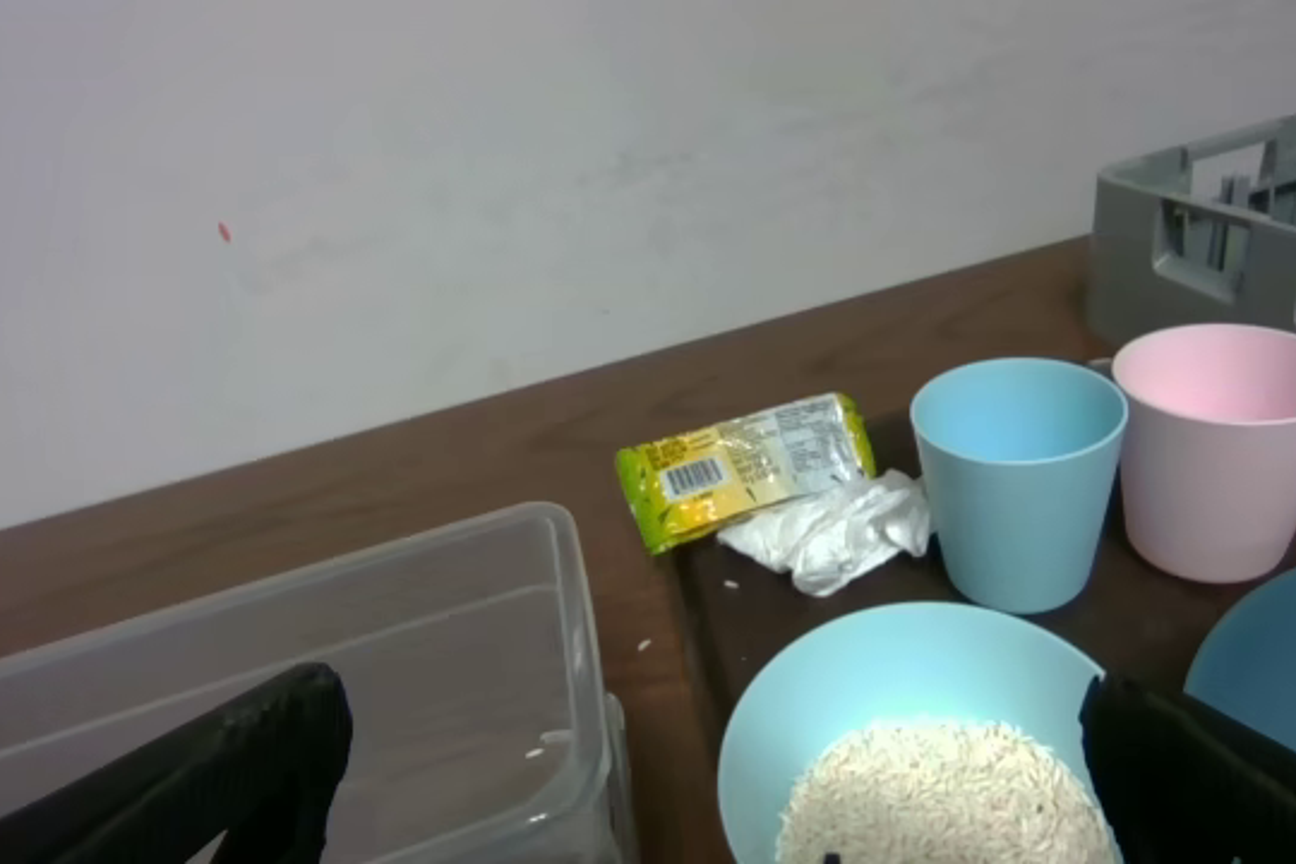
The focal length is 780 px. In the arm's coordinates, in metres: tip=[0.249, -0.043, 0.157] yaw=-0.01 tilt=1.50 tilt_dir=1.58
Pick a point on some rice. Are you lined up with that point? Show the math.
Rice: at (934, 790)
Going straight down, the gripper lands: below the picture
Gap right in the picture ≈ 0.039 m
Gap up in the picture ≈ 0.088 m
Picture right, in the arm's axes = (cos(yaw), sin(yaw)) = (cos(-0.01), sin(-0.01)) = (1.000, -0.010)
Picture up, in the arm's axes = (-sin(yaw), cos(yaw)) = (0.010, 1.000)
Move = gap right · picture right + gap up · picture up = 0.039 · (1.000, -0.010) + 0.088 · (0.010, 1.000) = (0.040, 0.088) m
New position = tip + move = (0.249, -0.043) + (0.040, 0.088) = (0.289, 0.045) m
Length of the move = √(0.040² + 0.088²) = 0.097 m
Lined up (within 0.02 m)? 0.097 ≥ 0.02, so no
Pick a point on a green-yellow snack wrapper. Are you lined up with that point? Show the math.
Green-yellow snack wrapper: at (778, 454)
Going straight down, the gripper lands: below the picture
Gap right in the picture ≈ 0.001 m
Gap up in the picture ≈ 0.270 m
Picture right, in the arm's axes = (cos(yaw), sin(yaw)) = (cos(-0.01), sin(-0.01)) = (1.000, -0.010)
Picture up, in the arm's axes = (-sin(yaw), cos(yaw)) = (0.010, 1.000)
Move = gap right · picture right + gap up · picture up = 0.001 · (1.000, -0.010) + 0.270 · (0.010, 1.000) = (0.004, 0.270) m
New position = tip + move = (0.249, -0.043) + (0.004, 0.270) = (0.253, 0.227) m
Length of the move = √(0.004² + 0.270²) = 0.270 m
Lined up (within 0.02 m)? 0.270 ≥ 0.02, so no
